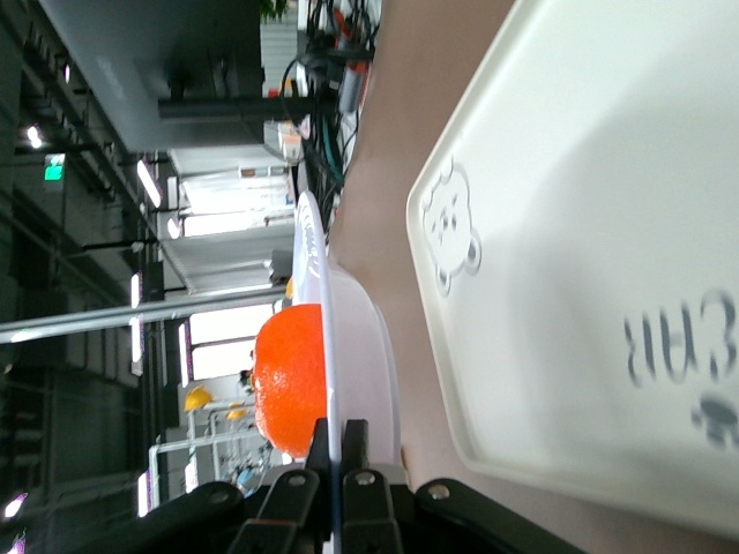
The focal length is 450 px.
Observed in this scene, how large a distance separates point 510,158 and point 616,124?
90 mm

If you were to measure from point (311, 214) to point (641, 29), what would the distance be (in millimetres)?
164

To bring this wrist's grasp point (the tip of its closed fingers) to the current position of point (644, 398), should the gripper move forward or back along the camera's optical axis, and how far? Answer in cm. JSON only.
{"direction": "forward", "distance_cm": 4.2}

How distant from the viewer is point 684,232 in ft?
0.581

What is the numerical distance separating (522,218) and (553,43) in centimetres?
10.0

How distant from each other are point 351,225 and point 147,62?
1.479 feet

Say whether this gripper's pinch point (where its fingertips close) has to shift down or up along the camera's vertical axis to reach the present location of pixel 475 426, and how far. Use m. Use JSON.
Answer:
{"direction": "down", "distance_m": 0.069}

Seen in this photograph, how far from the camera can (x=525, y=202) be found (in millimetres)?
280

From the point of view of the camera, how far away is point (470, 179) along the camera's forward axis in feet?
1.140

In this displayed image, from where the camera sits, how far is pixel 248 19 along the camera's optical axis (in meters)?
0.722

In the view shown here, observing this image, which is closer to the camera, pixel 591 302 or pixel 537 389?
pixel 591 302

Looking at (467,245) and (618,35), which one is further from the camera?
(467,245)

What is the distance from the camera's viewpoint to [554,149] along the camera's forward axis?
0.247m

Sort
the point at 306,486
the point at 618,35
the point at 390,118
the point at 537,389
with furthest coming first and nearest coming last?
the point at 390,118
the point at 537,389
the point at 618,35
the point at 306,486

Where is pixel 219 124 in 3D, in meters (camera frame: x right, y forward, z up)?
(-0.313, 0.913, 0.318)

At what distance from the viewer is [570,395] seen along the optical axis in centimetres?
25.8

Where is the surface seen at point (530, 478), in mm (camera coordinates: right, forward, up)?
(107, 300, -135)

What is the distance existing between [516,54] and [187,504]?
283mm

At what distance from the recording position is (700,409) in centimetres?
17.9

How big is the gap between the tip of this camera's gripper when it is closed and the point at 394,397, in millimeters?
27

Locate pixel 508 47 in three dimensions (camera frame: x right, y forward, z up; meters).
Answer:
(0.083, 0.271, 0.141)

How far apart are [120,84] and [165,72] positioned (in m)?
0.088

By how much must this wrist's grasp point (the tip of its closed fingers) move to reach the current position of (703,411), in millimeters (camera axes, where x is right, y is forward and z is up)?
(144, 15, 6)

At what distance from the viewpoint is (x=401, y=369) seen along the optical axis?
629mm

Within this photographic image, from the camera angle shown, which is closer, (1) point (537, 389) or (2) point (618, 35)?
(2) point (618, 35)

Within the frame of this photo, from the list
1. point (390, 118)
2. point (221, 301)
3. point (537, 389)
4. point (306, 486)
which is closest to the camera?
point (306, 486)

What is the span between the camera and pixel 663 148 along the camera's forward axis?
0.181 meters
